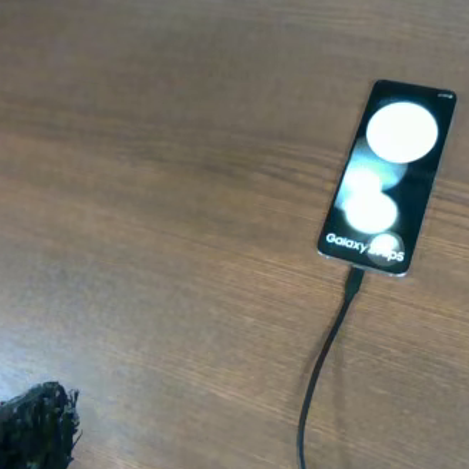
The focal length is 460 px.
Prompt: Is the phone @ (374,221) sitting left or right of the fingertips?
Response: right

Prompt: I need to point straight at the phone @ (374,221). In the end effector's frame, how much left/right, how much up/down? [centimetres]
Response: right: 5.9 centimetres, down: 6.3 centimetres

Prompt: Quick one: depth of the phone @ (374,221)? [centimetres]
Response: 35.6 centimetres

